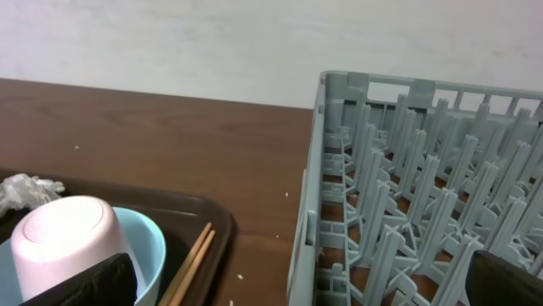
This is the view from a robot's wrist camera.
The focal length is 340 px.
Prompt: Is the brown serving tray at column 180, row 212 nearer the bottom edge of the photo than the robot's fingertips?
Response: no

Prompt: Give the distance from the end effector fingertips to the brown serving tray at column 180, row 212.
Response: 29.2 centimeters

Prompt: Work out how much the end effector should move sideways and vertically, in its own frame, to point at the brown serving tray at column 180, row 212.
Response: left by 12.0 centimeters, down by 13.2 centimeters

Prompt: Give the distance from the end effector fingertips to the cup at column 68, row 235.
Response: 17.6 centimeters

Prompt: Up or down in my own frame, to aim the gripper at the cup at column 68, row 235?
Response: down

